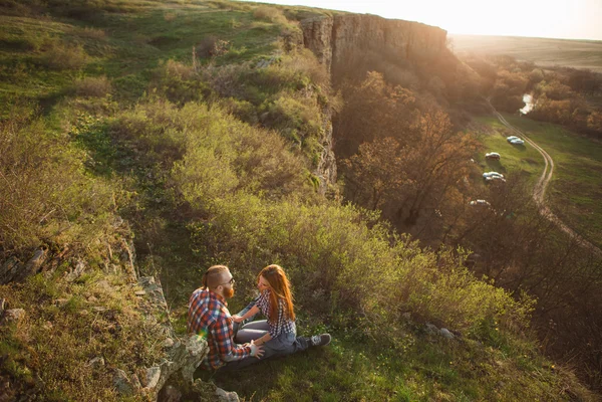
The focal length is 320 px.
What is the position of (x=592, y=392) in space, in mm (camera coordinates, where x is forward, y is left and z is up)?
(6523, -5983, -3924)

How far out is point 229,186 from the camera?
757 centimetres

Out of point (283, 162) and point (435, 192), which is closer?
point (283, 162)

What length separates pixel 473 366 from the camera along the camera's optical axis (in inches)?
226

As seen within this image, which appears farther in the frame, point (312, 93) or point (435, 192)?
point (435, 192)

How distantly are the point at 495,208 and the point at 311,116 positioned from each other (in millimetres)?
17822

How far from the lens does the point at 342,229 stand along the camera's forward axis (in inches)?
271

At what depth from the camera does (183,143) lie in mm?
8703

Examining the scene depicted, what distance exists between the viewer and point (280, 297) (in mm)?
4441

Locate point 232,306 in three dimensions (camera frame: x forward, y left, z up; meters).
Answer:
(5.50, 1.19, -1.82)

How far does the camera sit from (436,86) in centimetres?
5081

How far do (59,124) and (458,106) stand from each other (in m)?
57.1

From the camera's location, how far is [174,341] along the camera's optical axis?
3.62 m

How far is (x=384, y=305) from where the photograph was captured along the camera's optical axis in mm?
6531

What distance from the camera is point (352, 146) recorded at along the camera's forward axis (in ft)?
93.4

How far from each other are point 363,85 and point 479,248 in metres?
17.2

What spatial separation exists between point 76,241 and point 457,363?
638cm

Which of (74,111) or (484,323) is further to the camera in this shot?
(74,111)

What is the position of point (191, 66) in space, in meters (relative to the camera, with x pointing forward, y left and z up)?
(15.11, 5.22, 6.37)

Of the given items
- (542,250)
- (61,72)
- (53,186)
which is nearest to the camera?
(53,186)

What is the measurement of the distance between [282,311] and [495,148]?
4823 cm

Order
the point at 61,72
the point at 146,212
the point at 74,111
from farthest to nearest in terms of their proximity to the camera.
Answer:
1. the point at 61,72
2. the point at 74,111
3. the point at 146,212

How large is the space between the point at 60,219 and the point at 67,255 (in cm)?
86
